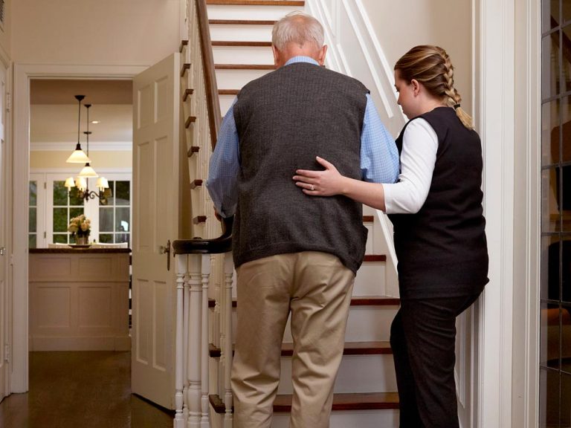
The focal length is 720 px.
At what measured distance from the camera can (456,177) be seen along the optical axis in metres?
1.98

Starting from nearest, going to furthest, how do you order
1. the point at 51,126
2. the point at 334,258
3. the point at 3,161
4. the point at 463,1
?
the point at 334,258 < the point at 463,1 < the point at 3,161 < the point at 51,126

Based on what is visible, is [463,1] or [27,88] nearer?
[463,1]

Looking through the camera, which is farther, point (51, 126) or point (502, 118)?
point (51, 126)

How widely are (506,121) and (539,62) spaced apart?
0.65 ft

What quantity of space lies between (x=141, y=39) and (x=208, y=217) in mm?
2603

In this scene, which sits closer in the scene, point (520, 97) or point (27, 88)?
point (520, 97)

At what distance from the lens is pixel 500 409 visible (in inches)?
88.5

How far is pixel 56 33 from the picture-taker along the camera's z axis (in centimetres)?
533

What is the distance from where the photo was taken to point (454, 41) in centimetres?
253

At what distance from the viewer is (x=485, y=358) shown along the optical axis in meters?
2.23

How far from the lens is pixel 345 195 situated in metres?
1.93

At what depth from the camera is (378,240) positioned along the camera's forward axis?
352 cm

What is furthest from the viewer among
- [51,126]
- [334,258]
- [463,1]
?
[51,126]

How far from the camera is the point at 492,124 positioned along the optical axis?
2257 mm

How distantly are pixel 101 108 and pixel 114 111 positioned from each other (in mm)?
195

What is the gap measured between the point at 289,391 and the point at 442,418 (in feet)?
2.96

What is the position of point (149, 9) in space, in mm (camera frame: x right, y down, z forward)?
(-1033, -1560, 5430)

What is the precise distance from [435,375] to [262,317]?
502 millimetres

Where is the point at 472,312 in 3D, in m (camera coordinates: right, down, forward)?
(0.59, 0.31, 2.28)

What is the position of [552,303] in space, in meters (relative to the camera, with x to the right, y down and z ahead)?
(0.78, 0.26, 2.13)

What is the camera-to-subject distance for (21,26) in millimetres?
5293

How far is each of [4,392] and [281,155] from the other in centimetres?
397
